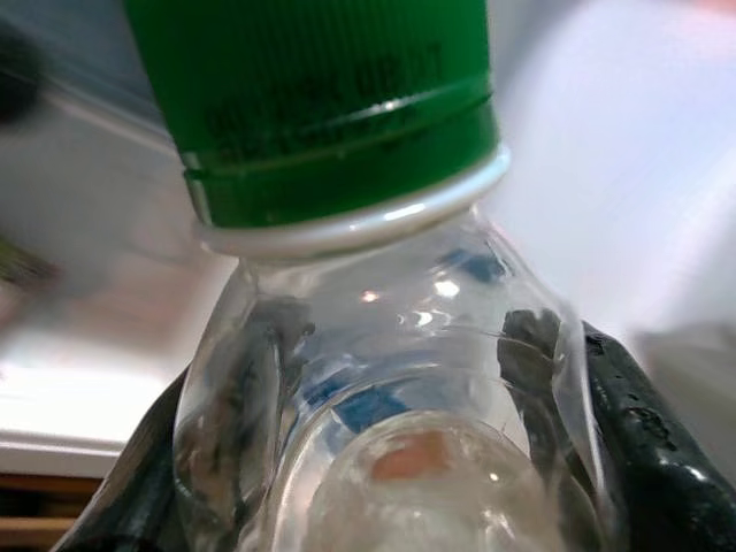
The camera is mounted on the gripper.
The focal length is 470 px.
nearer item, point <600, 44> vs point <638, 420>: Point <638, 420>
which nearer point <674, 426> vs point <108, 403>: Point <674, 426>
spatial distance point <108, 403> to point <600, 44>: 38 cm
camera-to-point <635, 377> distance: 7 cm
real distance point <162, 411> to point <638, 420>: 7 cm
